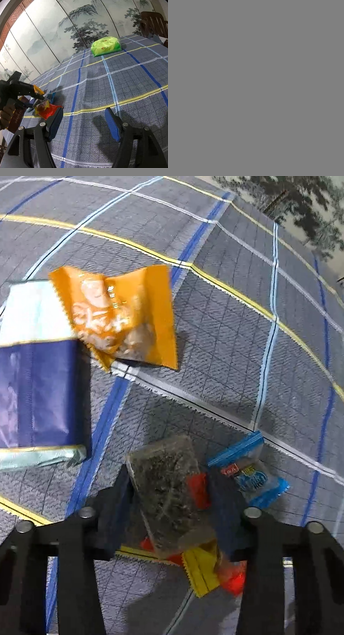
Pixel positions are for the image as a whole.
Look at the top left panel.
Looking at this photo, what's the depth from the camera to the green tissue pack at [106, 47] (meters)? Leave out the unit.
0.306
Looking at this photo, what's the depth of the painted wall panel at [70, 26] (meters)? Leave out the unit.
0.818
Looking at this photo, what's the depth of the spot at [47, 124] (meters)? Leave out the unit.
0.071
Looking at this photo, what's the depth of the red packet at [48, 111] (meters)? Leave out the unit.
0.209
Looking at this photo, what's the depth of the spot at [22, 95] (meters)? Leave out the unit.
0.200
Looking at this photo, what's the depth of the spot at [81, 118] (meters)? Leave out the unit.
0.155
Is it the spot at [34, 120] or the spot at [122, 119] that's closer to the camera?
spot at [122, 119]
